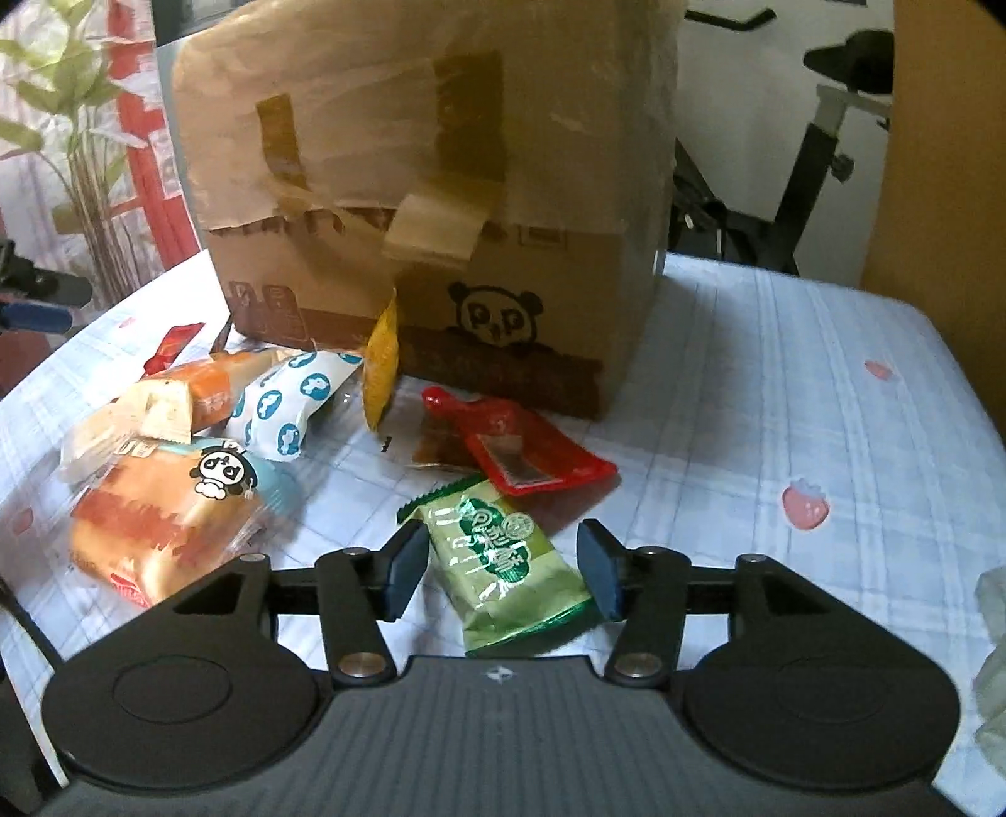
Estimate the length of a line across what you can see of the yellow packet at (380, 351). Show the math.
Physical span ≈ 5.7 cm
Endpoints: (377, 424), (383, 310)
Span in pixels = sqrt((383 - 377)^2 + (424 - 310)^2) = 114 px
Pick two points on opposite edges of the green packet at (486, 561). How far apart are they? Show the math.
Physical span ≈ 3.3 cm
Endpoints: (444, 584), (542, 532)
Span in pixels = sqrt((542 - 444)^2 + (584 - 532)^2) = 111 px
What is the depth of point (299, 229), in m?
0.23
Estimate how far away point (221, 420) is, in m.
0.21
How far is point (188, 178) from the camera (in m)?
0.24
